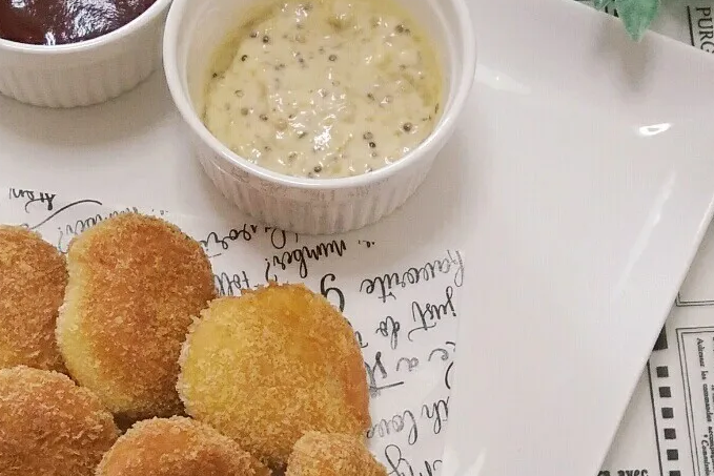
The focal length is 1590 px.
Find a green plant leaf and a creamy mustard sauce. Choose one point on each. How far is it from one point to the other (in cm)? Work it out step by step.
Green plant leaf: at (637, 2), depth ≈ 38.9 cm
Creamy mustard sauce: at (324, 85), depth ≈ 37.3 cm
Difference in the image plane ≈ 8.1 cm
Depth difference = 38.9 − 37.3 = 1.6 cm
Straight-line distance = √(difference in the image plane² + depth difference²) = √(8.1² + 1.6²) = 8.3 cm
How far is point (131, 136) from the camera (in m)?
0.394
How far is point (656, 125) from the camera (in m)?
0.394
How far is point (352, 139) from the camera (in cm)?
36.9
